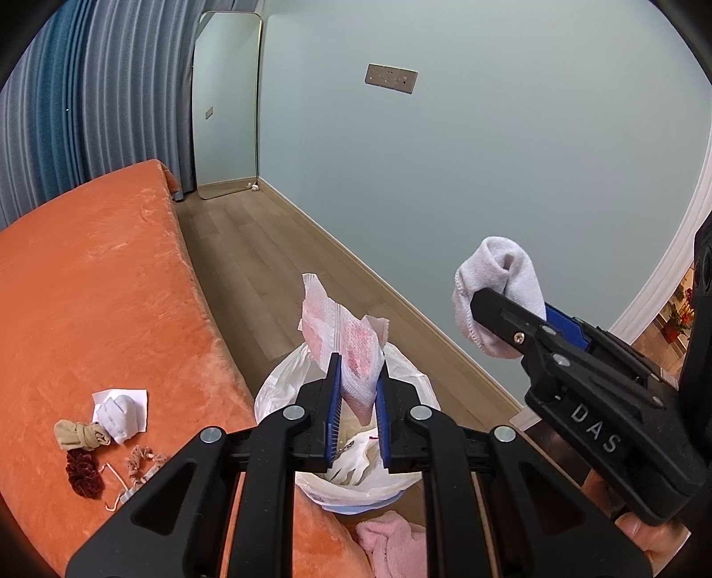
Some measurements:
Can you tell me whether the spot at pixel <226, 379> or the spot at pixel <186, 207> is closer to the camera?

The spot at pixel <226, 379>.

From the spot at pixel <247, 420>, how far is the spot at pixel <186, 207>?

Around 180.3 cm.

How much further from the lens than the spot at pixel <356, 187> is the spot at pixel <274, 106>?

Around 25.9 cm.

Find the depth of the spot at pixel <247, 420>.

Around 33.8 cm.

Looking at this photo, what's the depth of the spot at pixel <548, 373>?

Around 6.4 cm.

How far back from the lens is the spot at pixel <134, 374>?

Around 32.3 cm.

